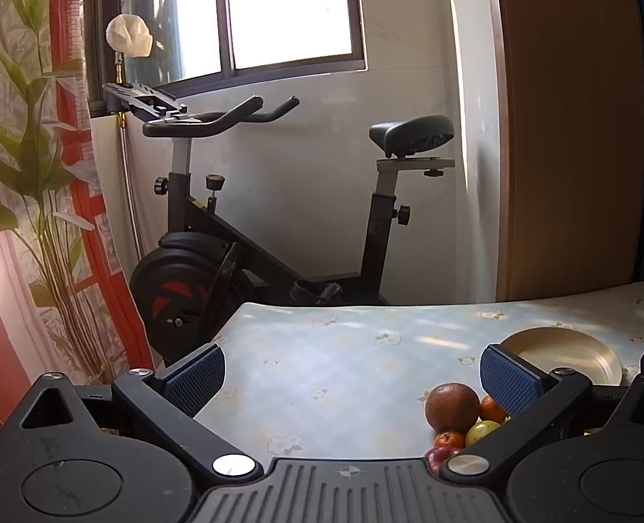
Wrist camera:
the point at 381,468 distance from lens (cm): 6.1
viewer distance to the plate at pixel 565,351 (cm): 52.5
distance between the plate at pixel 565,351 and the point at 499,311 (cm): 17.1
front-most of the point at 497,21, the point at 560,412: point at 560,412
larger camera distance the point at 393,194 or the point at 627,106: point at 393,194
